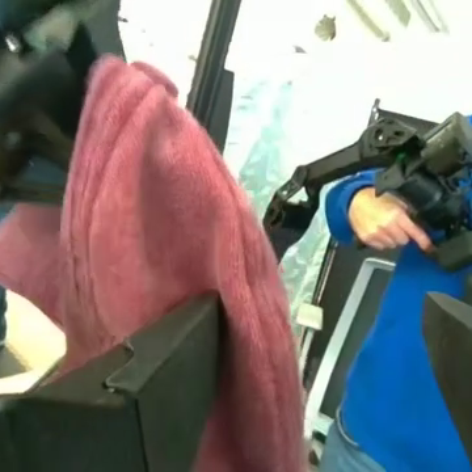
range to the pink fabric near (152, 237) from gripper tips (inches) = 2.0
